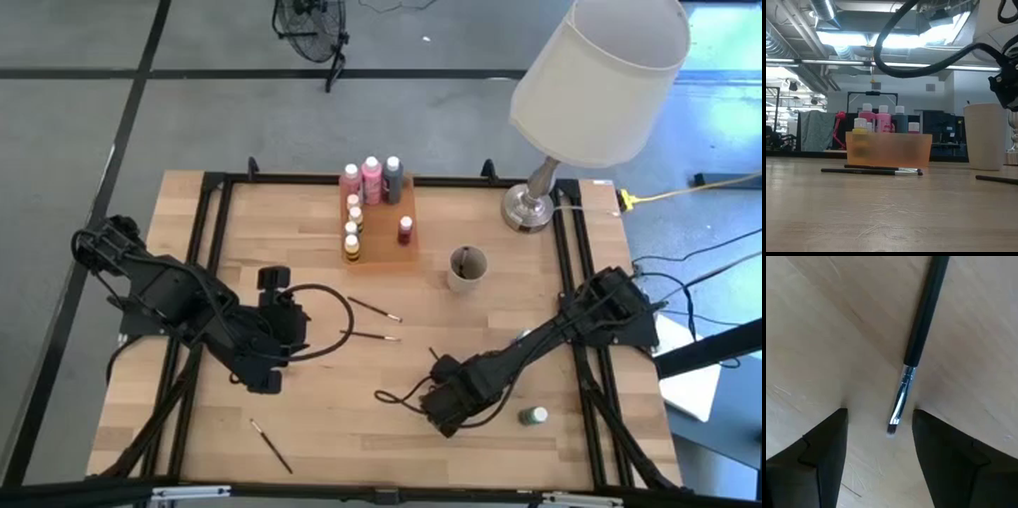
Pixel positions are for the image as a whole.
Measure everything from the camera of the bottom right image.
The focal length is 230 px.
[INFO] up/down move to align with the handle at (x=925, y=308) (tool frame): Up 5.1 cm.
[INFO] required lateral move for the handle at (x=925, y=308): Right.
